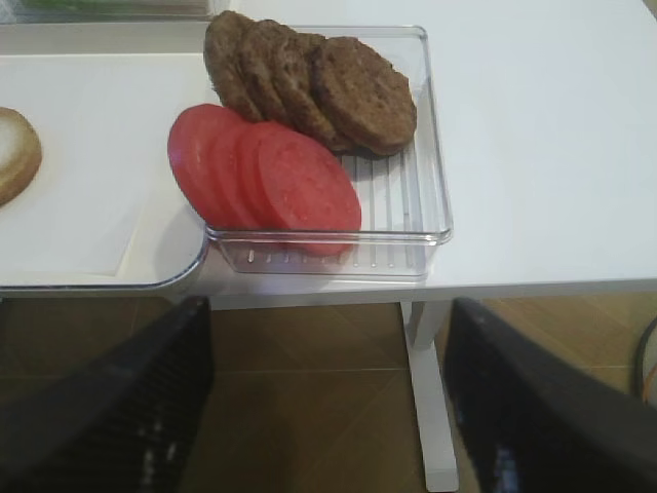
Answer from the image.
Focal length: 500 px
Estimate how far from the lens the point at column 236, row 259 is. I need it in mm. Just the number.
291

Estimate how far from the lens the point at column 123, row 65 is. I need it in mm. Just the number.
423

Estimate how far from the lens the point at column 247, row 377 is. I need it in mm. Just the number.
1084

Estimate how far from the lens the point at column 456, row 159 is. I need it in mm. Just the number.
360

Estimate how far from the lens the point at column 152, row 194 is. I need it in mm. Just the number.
340

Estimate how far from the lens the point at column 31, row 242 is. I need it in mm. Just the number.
317

